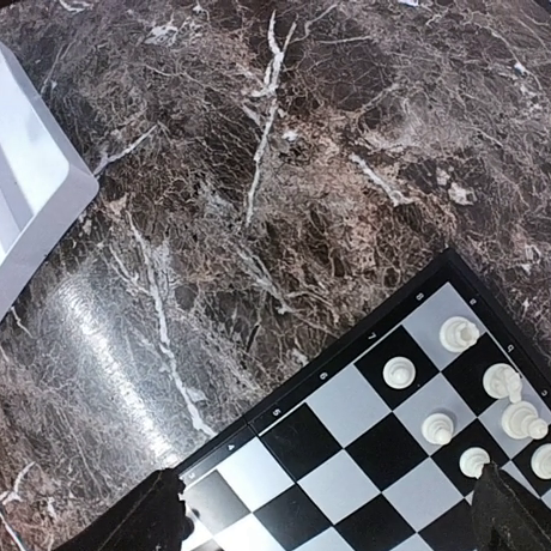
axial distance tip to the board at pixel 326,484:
7.3 cm
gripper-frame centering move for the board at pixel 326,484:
0.1 cm to the left, 9.1 cm down
